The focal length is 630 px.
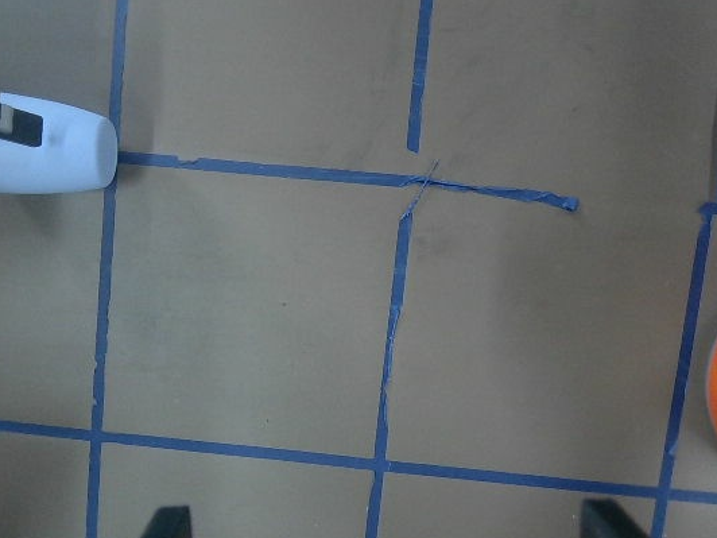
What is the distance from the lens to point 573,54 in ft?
1.64

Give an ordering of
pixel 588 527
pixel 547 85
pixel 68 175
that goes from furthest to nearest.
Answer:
pixel 547 85
pixel 68 175
pixel 588 527

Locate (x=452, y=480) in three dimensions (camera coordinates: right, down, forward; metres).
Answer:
(0.079, 0.178, 0.524)

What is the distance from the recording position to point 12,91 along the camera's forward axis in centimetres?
50.8

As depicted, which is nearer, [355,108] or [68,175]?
[68,175]

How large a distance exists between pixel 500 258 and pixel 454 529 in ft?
0.76

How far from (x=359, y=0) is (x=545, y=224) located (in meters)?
0.23

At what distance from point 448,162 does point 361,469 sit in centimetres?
26.5

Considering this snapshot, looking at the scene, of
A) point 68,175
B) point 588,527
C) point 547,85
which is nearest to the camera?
point 588,527

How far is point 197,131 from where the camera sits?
20.00 inches

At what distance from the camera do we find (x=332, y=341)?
518 mm

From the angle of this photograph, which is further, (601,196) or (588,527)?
(601,196)

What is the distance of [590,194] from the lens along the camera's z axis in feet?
1.66

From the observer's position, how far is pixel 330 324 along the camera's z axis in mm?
517

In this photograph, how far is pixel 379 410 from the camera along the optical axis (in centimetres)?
52.1

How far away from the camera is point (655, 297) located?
0.51m

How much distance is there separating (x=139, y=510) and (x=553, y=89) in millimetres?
491

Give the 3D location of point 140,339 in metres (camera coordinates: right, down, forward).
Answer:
(-0.184, 0.059, 0.520)

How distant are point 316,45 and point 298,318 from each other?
22.0 centimetres

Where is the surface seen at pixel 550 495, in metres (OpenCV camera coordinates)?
(0.161, 0.190, 0.524)

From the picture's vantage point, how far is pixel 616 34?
1.633 ft

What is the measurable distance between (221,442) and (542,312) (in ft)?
0.95

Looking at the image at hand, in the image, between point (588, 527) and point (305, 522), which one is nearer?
point (588, 527)
